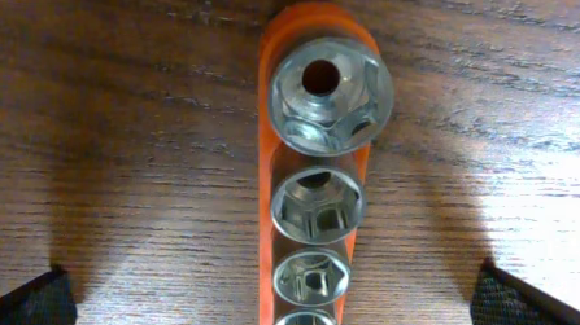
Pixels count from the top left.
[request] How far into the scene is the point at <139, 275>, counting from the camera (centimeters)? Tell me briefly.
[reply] From the lens, the point at <139, 275> is about 9.6 cm away.
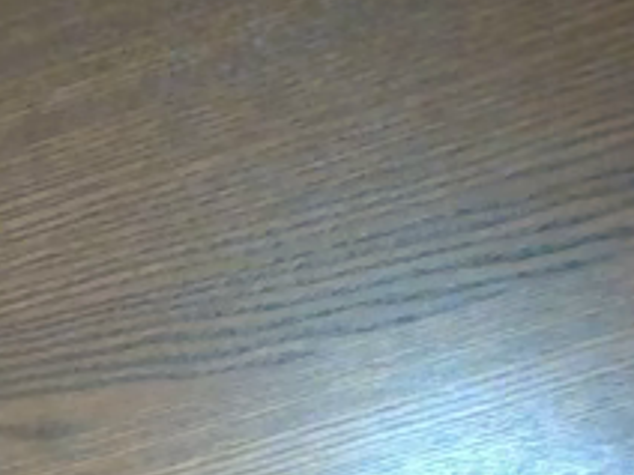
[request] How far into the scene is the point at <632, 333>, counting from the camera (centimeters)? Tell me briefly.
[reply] From the lens, the point at <632, 333> is about 31.5 cm away.
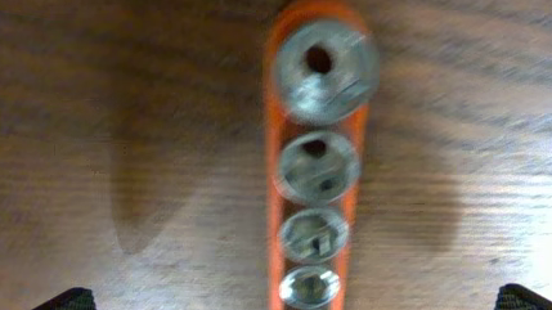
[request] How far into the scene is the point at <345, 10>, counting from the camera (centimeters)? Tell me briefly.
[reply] From the lens, the point at <345, 10> is about 7.9 cm away.
